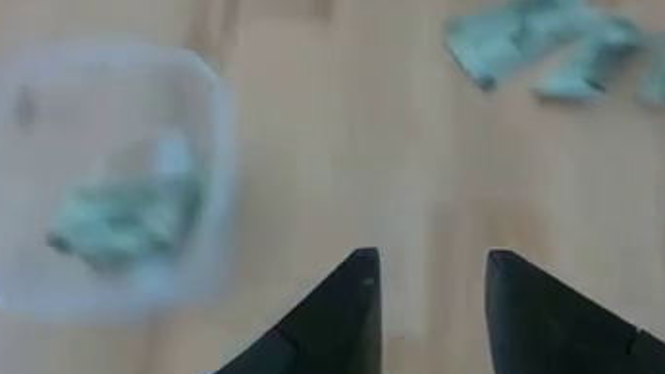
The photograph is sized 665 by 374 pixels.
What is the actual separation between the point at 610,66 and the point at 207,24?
0.168 m

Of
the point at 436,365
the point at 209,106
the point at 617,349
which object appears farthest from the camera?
the point at 209,106

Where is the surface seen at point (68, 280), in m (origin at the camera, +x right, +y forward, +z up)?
(-0.097, 0.238, -0.034)

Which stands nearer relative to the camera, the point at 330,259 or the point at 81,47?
the point at 330,259

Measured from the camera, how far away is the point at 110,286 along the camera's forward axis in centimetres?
23.5

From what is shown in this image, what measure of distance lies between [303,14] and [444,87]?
6.9 centimetres

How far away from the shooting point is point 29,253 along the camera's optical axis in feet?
0.797

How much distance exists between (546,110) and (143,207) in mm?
158

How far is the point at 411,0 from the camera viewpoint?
10.30 inches

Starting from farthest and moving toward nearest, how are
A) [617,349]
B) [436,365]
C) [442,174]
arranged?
[442,174] → [436,365] → [617,349]

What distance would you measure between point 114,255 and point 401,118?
12.0 cm

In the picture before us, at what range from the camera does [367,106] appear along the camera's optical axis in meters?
0.248

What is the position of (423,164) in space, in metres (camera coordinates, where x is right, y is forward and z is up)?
(0.035, 0.236, 0.009)

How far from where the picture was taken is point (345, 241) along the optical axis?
0.755 ft

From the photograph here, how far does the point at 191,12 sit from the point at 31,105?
0.249 feet

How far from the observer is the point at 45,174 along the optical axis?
0.833 feet

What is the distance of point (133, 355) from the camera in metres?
0.226

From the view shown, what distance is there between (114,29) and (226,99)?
6.3 centimetres

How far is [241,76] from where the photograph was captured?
0.849 ft

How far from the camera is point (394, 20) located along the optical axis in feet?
0.852

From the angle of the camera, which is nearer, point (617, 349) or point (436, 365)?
point (617, 349)

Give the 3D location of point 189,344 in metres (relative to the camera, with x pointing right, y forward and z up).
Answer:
(-0.049, 0.224, -0.055)

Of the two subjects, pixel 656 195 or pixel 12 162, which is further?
pixel 12 162
